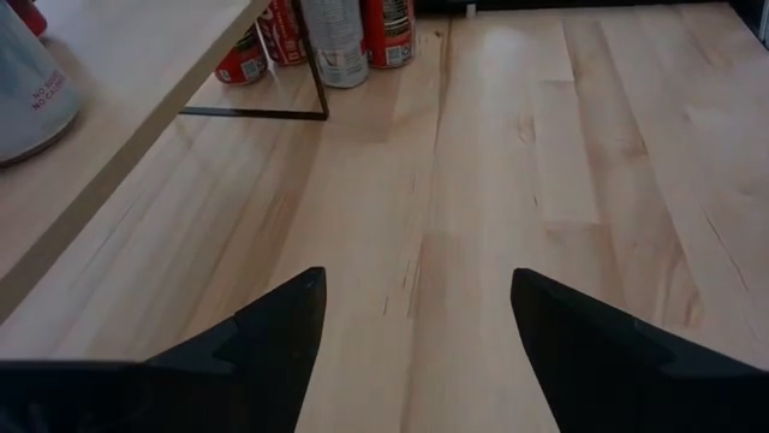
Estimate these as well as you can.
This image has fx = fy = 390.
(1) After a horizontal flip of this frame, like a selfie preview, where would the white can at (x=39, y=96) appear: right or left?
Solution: right
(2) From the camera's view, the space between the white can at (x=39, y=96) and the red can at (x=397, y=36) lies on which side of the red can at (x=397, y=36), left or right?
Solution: left
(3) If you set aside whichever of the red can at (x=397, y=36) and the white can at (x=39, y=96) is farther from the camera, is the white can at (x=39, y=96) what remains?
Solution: yes
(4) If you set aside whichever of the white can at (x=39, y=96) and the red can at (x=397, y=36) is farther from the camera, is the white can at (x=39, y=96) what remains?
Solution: yes
